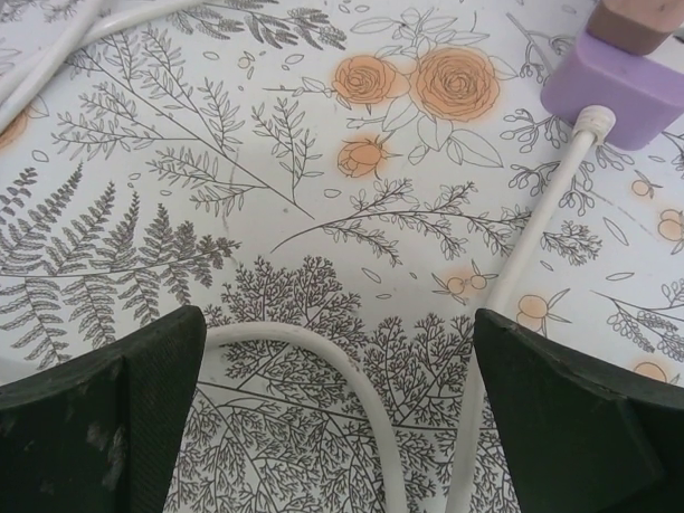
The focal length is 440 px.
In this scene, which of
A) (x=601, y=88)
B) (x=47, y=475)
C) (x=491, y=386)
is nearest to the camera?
(x=47, y=475)

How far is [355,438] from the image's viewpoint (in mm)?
159

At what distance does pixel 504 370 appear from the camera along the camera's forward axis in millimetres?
120

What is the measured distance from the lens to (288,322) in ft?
0.56

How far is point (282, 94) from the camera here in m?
0.20

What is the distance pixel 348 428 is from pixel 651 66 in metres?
0.17

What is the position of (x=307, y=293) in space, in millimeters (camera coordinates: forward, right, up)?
(174, -14, -15)

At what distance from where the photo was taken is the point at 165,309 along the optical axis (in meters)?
0.17

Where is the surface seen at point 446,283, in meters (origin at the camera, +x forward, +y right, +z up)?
(0.174, 0.041, -0.011)

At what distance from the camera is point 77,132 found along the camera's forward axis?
19.7 cm

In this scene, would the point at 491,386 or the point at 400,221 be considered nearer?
the point at 491,386

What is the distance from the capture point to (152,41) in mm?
210

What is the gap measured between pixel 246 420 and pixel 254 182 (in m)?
0.10

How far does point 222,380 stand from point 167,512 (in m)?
0.05

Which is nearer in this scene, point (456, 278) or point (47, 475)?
point (47, 475)

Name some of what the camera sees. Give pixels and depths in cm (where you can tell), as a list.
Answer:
- white cable (283, 331)
- purple socket strip (634, 86): 16.5 cm

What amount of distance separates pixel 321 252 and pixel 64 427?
0.12 meters

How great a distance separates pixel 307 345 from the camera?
167mm
